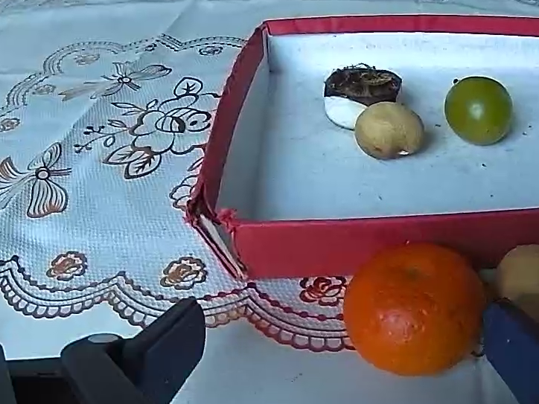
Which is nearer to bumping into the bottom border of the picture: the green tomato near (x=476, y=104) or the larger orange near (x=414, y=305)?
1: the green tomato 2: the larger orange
2: the larger orange

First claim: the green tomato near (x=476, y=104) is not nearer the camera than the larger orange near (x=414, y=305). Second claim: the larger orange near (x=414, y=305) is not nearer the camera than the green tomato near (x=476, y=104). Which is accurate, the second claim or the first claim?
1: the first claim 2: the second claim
1: the first claim

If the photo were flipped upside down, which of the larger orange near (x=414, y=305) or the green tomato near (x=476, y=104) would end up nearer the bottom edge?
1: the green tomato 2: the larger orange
1: the green tomato

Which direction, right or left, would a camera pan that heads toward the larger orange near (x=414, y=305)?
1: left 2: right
2: right

